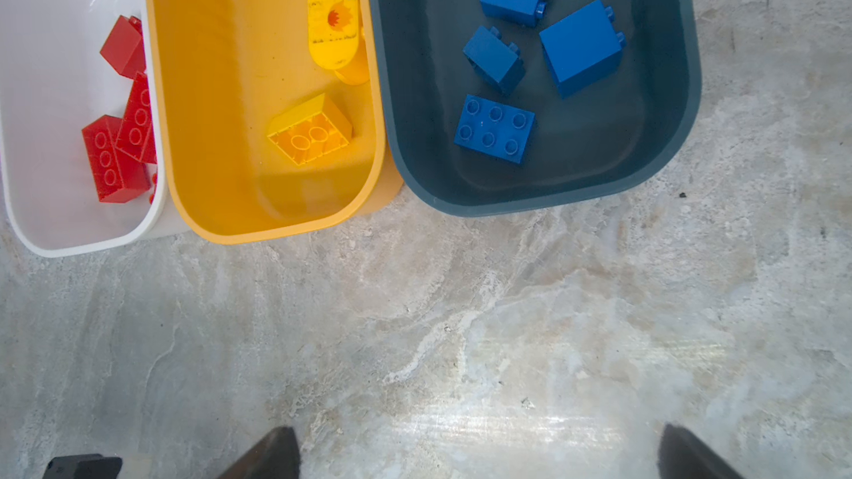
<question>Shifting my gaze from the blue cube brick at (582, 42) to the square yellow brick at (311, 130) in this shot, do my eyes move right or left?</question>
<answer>left</answer>
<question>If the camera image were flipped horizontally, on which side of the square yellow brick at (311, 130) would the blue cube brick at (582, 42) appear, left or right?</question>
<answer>left</answer>
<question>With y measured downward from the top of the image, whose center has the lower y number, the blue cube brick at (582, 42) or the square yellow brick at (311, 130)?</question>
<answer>the blue cube brick</answer>
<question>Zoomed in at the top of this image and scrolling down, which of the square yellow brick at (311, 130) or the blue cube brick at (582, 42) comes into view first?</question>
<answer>the blue cube brick</answer>
